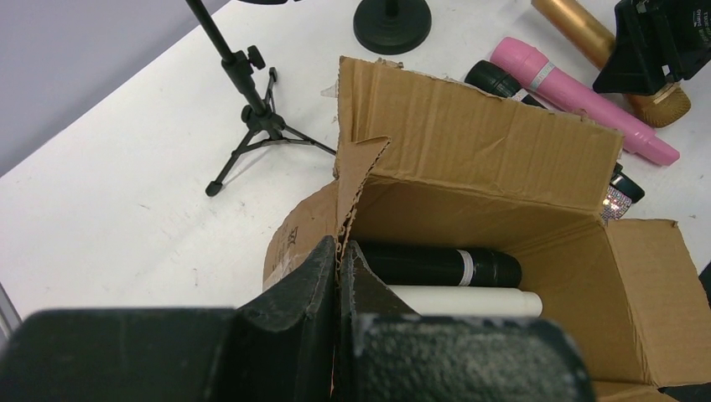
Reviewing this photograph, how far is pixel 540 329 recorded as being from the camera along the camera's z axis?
0.032 m

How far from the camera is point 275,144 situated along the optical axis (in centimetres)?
47.4

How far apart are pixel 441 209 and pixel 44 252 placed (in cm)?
51.0

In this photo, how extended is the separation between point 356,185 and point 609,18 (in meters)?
0.542

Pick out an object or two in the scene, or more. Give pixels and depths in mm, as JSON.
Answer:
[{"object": "cardboard box", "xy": [479, 168], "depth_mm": 220}, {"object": "black mic", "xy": [436, 263], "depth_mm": 304}, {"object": "white mic", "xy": [462, 301], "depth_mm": 289}]

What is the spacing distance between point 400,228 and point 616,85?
32.6 cm

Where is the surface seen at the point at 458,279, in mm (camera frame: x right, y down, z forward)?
(89, 63, 308)

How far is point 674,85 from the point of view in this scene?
1.267 ft

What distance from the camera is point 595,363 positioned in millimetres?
284

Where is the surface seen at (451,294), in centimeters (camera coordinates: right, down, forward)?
(7.9, 7.2, 29.3)

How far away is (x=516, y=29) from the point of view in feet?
1.614

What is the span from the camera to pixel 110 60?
1.679 feet

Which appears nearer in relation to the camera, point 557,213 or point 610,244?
point 557,213

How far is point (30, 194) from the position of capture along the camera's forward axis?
49.1cm

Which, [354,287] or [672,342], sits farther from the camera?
[672,342]

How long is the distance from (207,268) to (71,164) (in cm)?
26.3

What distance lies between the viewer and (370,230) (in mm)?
280

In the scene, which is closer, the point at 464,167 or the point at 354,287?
the point at 354,287
